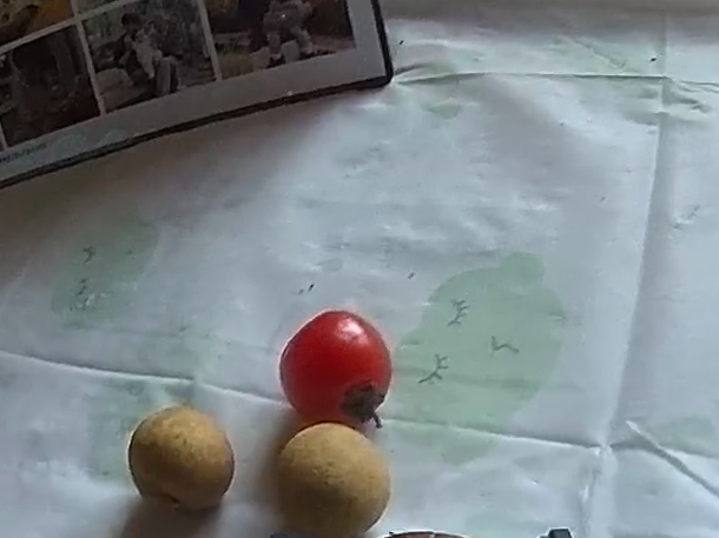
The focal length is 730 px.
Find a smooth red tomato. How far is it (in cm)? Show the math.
Pixel: (334, 363)
Endpoints: (278, 362), (392, 374)
Apparent size = sqrt((392 - 278)^2 + (374 - 362)^2) = 115 px
Actual size: about 2.9 cm
Depth = focal length * actual size / apparent size = 730 * 2.9 / 115 = 18.4 cm
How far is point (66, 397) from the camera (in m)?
0.22
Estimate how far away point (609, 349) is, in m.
0.19
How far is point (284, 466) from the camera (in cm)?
15.8
